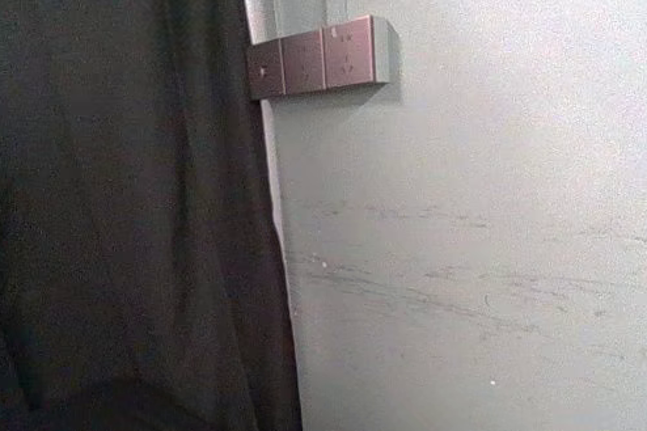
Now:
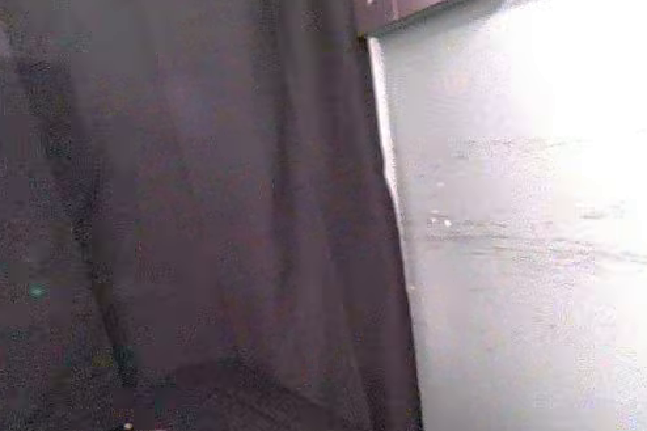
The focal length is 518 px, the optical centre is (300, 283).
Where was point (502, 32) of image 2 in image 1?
[369, 121]
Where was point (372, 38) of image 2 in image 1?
[264, 102]
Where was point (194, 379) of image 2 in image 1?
[98, 399]
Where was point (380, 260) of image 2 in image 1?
[268, 291]
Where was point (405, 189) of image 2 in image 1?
[289, 231]
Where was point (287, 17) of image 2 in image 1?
[190, 77]
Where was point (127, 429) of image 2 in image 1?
out of view
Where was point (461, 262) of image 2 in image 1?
[335, 297]
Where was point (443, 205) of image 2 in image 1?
[321, 249]
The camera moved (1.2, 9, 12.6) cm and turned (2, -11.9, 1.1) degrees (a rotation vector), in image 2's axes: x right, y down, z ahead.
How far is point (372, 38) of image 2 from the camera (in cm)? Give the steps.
In image 1: (264, 102)
Lens distortion: small
With the camera's turn undone = (264, 102) rotated by (-2, 11.9, -1.1) degrees = (369, 121)
Parallax in y = 121 - 38 = 83 px
Pixels from centre = 121 - 283 = -162 px
Depth = (focal length * move down - pixels from centre * move ahead) / parallax = (518 * 9 - (-162) * 12.6) / 83 = (4662 - (-2041.2)) / 83 = 6703.2 / 83 = 80.8 cm
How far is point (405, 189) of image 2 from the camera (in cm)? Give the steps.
In image 1: (289, 231)
Lens distortion: small
With the camera's turn undone = (289, 231) rotated by (-2, 11.9, -1.1) degrees = (397, 248)
Parallax in y = 248 - 189 = 59 px
Pixels from centre = 248 - 283 = -35 px
Depth = (focal length * move down - pixels from centre * move ahead) / parallax = (518 * 9 - (-35) * 12.6) / 59 = (4662 - (-441)) / 59 = 5103 / 59 = 86.5 cm
